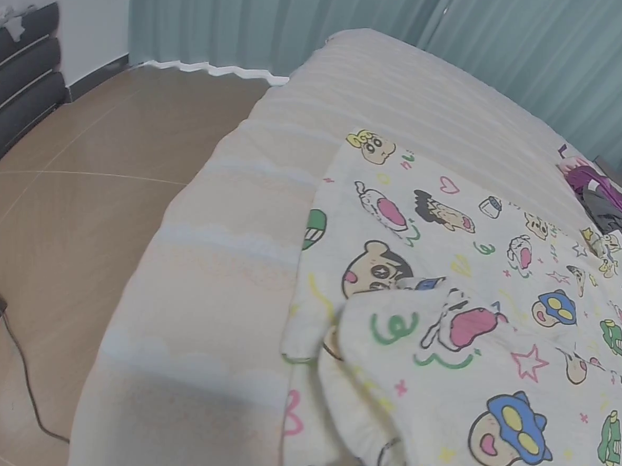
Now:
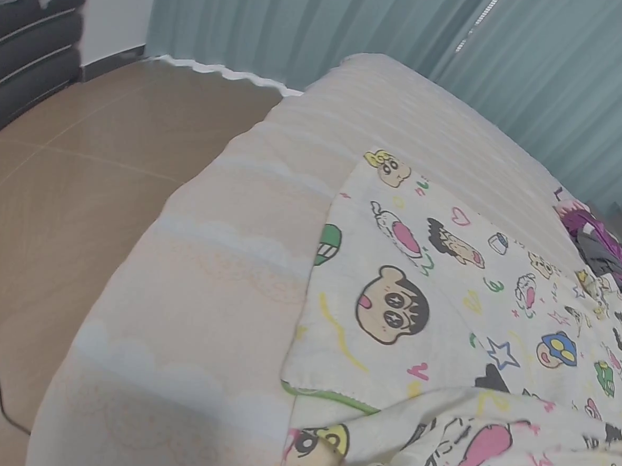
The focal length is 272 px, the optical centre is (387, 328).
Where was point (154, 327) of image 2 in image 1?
[167, 322]
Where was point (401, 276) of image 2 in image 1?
[385, 248]
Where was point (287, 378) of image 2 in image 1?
[285, 351]
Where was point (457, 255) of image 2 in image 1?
[446, 222]
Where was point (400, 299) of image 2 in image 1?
[385, 270]
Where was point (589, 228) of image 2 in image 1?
[594, 185]
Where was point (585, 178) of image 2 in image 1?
[593, 133]
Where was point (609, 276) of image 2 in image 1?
[618, 232]
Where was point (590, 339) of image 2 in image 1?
[595, 297]
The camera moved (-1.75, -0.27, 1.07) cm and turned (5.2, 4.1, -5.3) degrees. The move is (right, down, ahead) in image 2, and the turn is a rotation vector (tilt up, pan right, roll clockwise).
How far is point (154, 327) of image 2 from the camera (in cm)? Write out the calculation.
Same point in image 1: (167, 322)
Lens distortion: too large to triangulate
Estimated depth ~ 8.9 cm
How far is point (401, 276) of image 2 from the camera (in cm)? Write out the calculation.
Same point in image 1: (385, 248)
Lens distortion: small
Corrected for the turn = (385, 248) rotated by (-5.2, -4.1, 5.3) degrees = (372, 273)
Parallax in x = 372 - 401 = -29 px
Pixels from centre = 372 - 387 = -15 px
Depth = (focal length * move right - pixels from centre * move ahead) / parallax = (272 * (-1.75) - (-15) * 1.07) / (-29) = (-476 - (-16.05)) / (-29) = -459.95 / (-29) = 15.9 cm
